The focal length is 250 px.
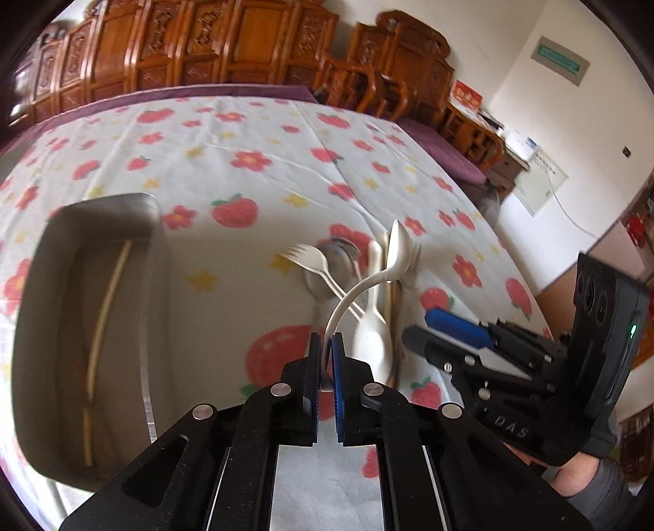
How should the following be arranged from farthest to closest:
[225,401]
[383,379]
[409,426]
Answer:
[383,379], [225,401], [409,426]

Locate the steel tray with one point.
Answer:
[53,253]

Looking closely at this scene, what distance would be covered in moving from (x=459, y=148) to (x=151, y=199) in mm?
1487

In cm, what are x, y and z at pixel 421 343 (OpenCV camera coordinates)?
(6.1, 4.2, 14.9)

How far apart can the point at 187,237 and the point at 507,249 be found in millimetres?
1921

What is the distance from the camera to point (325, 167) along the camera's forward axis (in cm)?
34.4

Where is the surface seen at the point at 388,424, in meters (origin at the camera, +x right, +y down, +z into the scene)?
(0.018, 0.043, 0.063)

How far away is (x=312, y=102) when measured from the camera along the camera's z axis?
82.3 cm

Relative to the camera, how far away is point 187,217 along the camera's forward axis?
0.221 meters

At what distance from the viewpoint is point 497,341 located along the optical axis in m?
0.158

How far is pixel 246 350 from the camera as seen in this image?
172 mm

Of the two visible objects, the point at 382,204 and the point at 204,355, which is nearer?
the point at 204,355

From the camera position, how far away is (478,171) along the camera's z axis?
979mm

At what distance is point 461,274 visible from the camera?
12.01 inches

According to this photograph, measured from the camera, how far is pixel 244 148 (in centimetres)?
31.8

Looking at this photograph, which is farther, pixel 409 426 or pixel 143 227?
pixel 143 227

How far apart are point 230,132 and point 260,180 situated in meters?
0.147

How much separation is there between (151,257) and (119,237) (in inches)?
3.70
